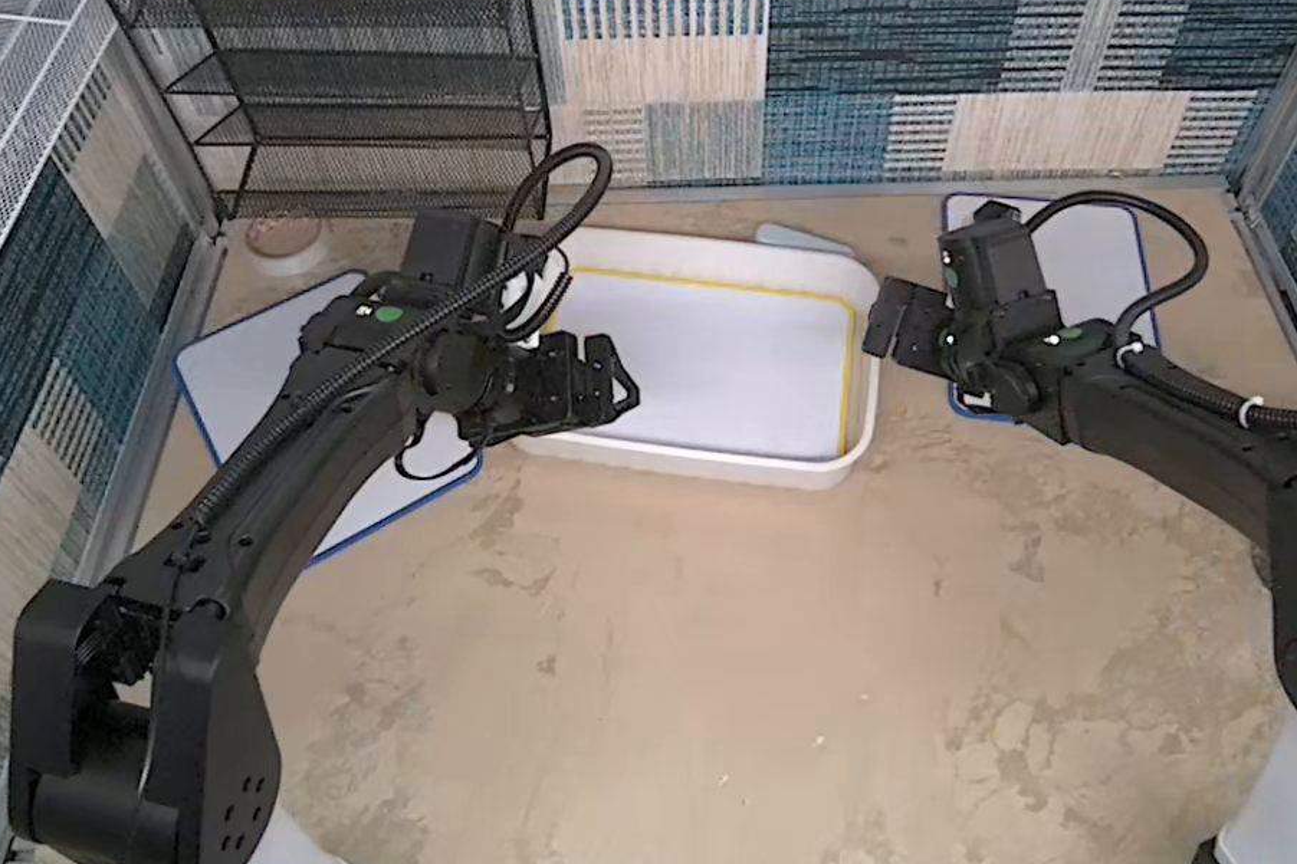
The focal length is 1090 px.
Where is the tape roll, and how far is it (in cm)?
(286, 245), 118.5 cm
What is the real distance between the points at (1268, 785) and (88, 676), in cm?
61.2
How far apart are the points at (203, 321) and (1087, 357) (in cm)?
88.8
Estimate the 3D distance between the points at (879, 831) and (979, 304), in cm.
40.4
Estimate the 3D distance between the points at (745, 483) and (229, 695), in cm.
58.7
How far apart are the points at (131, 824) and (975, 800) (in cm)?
60.9
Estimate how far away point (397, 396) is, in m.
0.586
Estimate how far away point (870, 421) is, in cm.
95.8
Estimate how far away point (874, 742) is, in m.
0.855
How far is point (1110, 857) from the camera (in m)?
0.804
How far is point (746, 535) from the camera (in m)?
0.972
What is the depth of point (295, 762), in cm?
84.2
